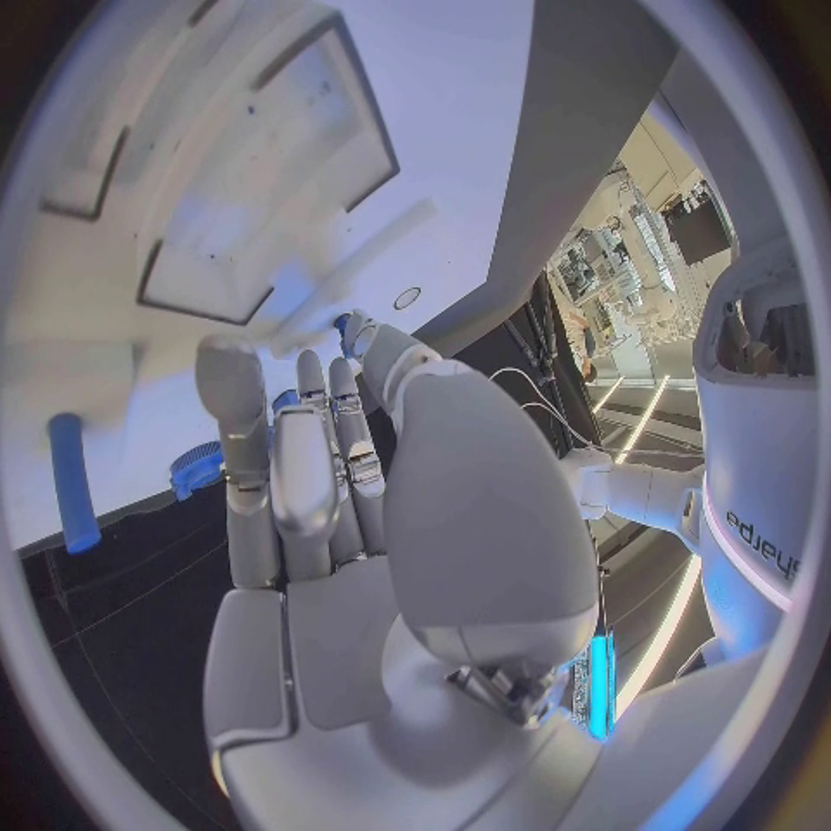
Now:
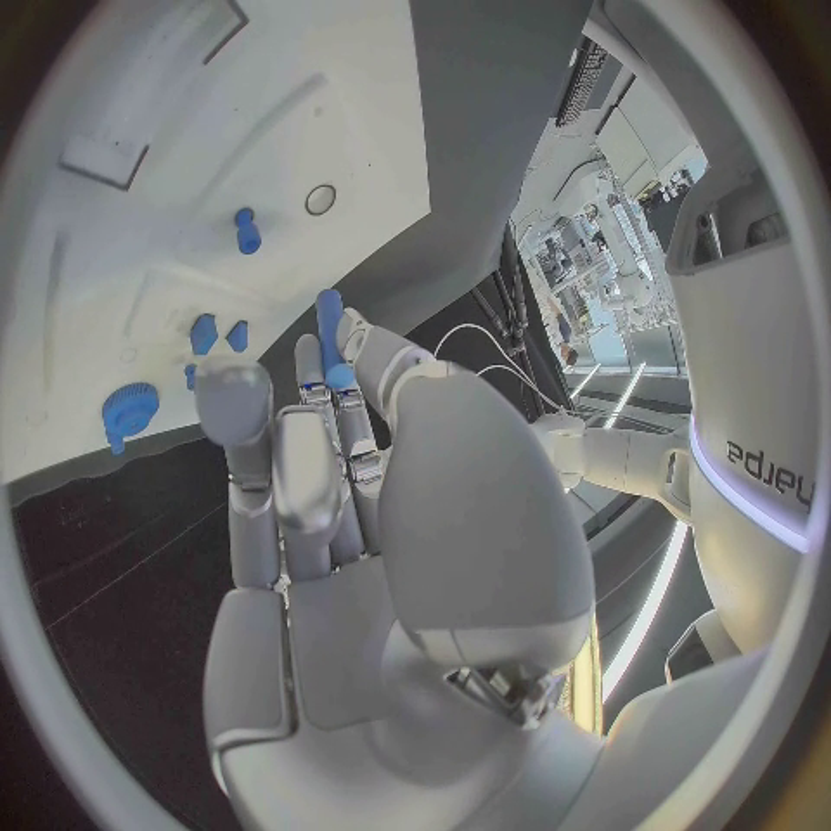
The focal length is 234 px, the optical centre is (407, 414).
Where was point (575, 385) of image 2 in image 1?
[598, 398]
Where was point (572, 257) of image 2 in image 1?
[594, 267]
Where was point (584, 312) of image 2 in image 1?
[607, 324]
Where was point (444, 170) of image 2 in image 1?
[504, 250]
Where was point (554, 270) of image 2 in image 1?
[577, 282]
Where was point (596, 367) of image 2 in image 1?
[619, 380]
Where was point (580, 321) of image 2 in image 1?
[604, 333]
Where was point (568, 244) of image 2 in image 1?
[591, 255]
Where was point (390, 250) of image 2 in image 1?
[446, 312]
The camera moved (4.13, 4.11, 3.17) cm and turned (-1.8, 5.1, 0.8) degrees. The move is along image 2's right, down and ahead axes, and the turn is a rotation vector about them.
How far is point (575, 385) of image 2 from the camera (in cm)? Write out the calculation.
In image 1: (598, 398)
Lens distortion: too large to triangulate
Estimated depth ≈ 390.4 cm
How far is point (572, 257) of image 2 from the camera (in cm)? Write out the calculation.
In image 1: (594, 267)
Lens distortion: too large to triangulate
Estimated depth ≈ 244.5 cm
